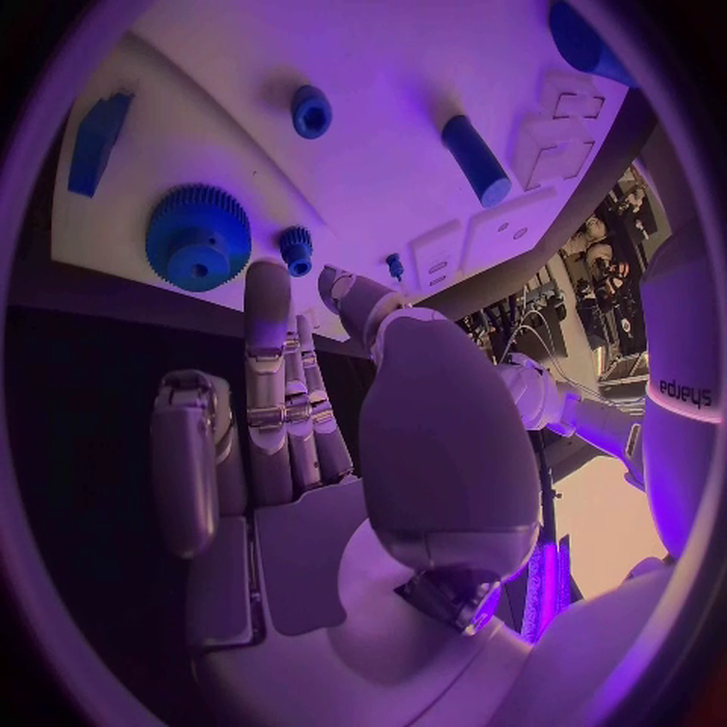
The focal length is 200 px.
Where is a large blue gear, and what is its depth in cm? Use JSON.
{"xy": [199, 234], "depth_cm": 7.6}
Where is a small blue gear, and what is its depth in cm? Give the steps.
Pixel: (296, 244)
Endpoints: (282, 256), (311, 246)
Apparent size = sqrt((311 - 282)**2 + (256 - 246)**2) = 31 px
True size ~ 2.0 cm
Distance from the camera = focal length * true size / apparent size = 200 * 2.0 / 31 = 12.9 cm
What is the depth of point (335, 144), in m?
0.076
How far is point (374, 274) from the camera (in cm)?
21.4
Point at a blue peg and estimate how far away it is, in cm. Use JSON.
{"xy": [477, 159], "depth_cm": 6.5}
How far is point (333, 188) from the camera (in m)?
0.098
